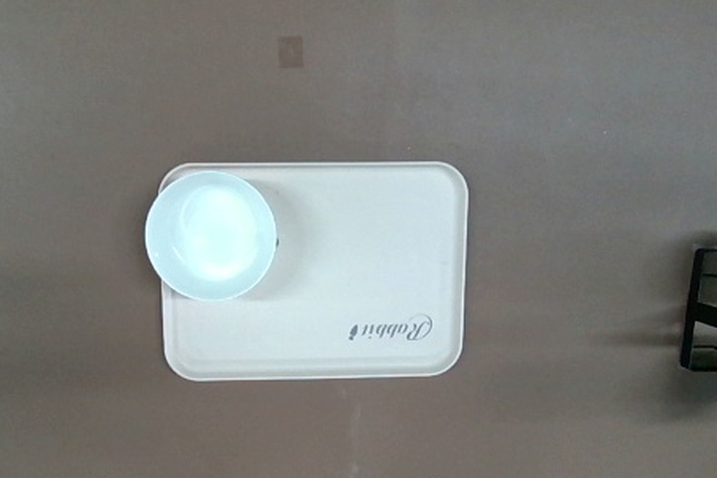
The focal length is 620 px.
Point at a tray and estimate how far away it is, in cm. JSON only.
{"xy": [369, 274], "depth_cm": 62.6}
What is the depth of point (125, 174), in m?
0.601
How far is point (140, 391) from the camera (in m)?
0.636
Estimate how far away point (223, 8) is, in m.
0.580
